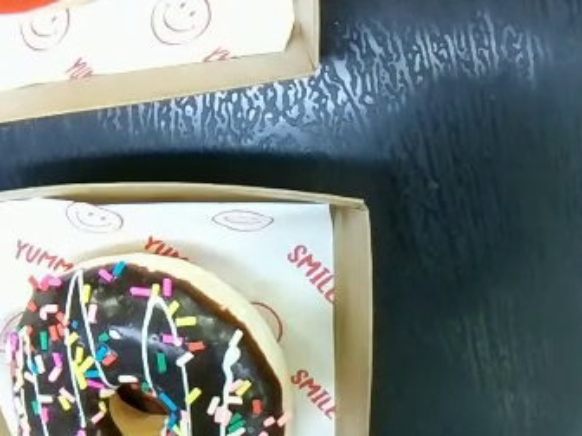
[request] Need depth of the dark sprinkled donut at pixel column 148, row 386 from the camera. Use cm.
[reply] 17.2
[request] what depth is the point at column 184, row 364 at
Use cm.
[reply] 16.8
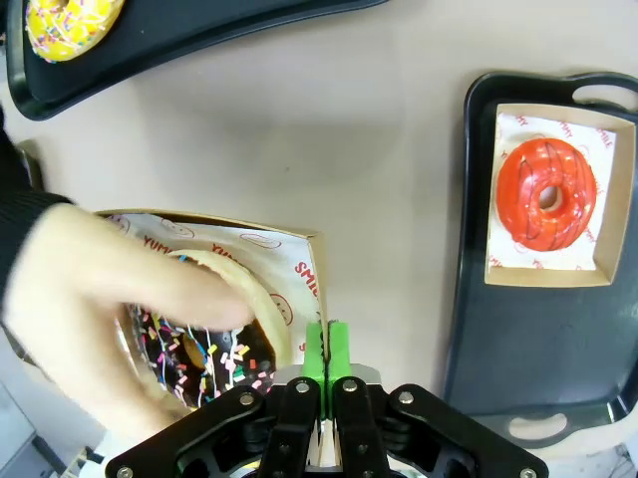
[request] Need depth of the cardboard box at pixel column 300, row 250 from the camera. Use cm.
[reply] 14.2
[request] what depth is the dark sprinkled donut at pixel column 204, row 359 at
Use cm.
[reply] 15.5
